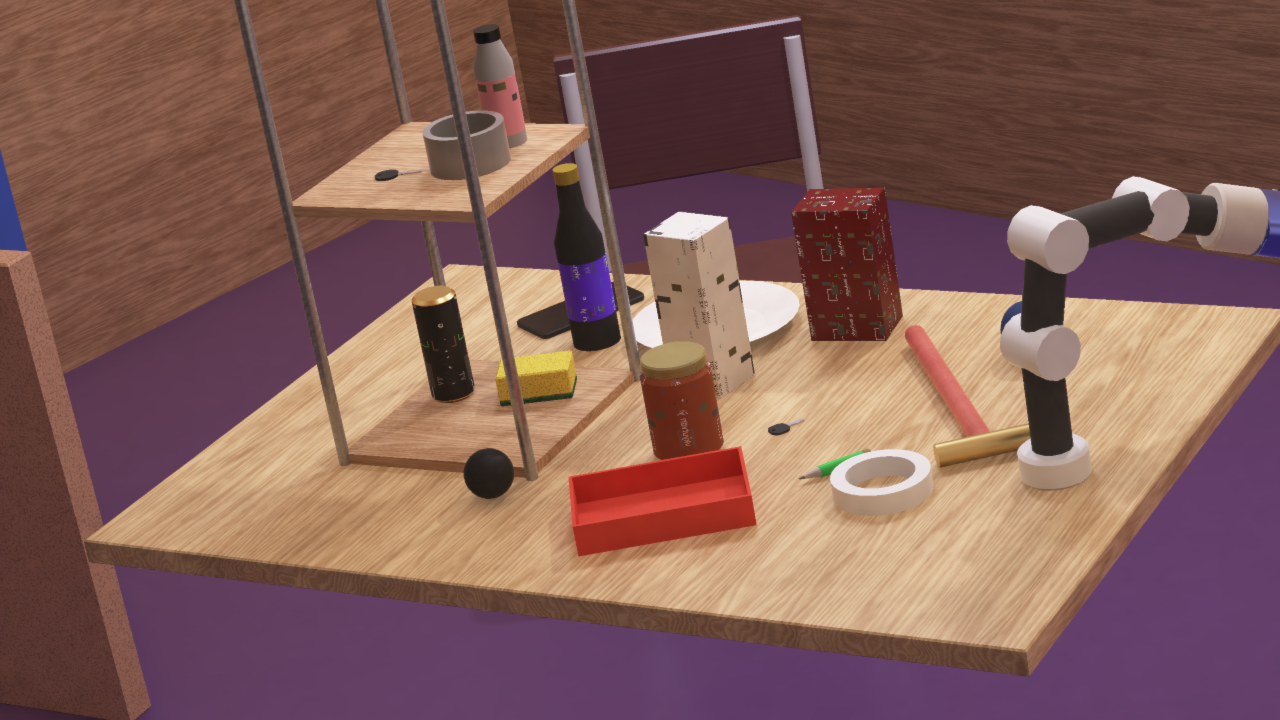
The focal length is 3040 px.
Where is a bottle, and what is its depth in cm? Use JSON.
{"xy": [583, 267], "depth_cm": 369.5}
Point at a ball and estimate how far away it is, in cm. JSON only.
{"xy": [488, 473], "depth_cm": 336.9}
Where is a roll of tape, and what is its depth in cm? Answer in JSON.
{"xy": [482, 141], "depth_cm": 339.7}
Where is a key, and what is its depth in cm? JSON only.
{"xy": [392, 174], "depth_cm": 345.7}
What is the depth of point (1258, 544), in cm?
491.5
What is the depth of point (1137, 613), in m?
4.78
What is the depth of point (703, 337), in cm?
352.1
